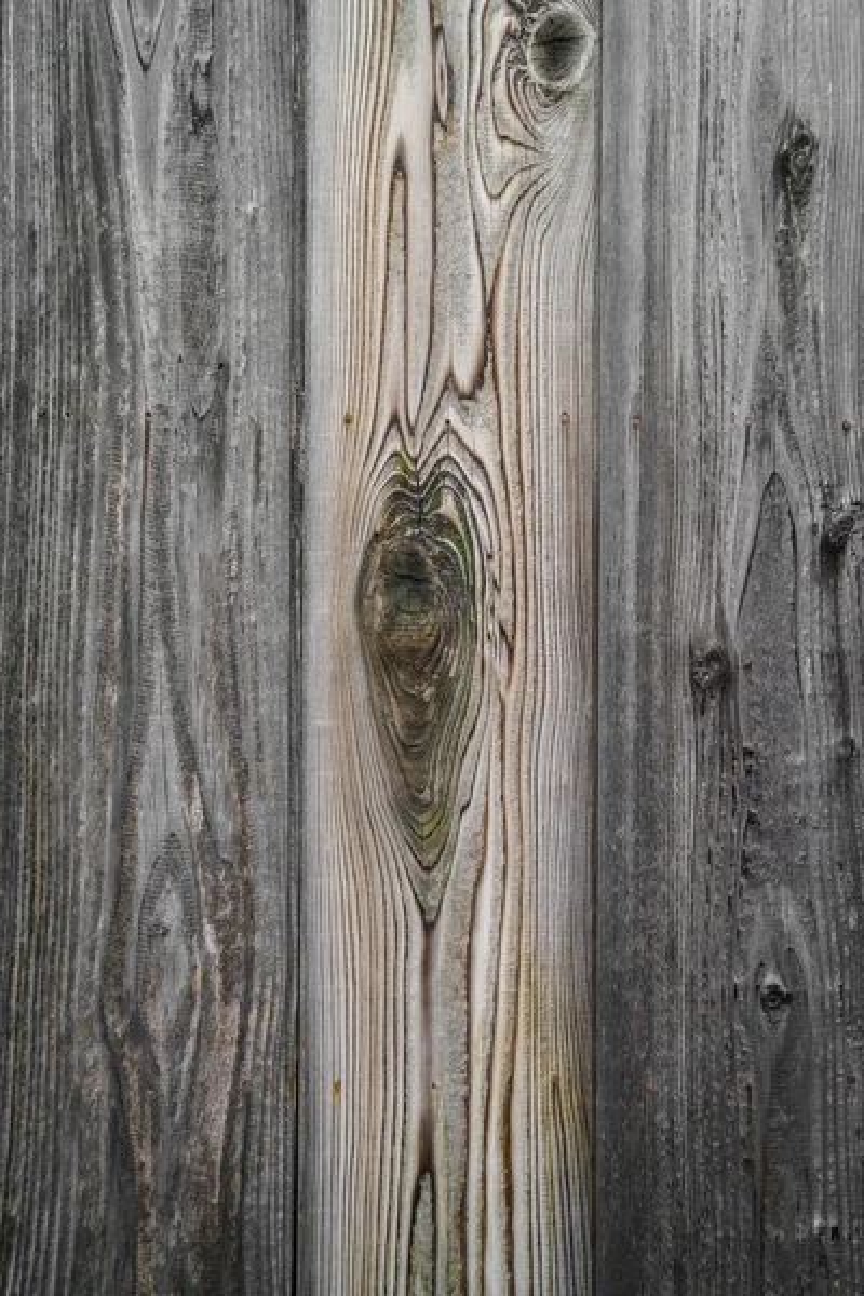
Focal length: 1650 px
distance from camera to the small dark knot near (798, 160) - 725 mm
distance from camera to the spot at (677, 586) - 738 mm
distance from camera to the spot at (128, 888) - 735 mm
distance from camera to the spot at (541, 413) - 744 mm
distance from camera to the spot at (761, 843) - 733 mm
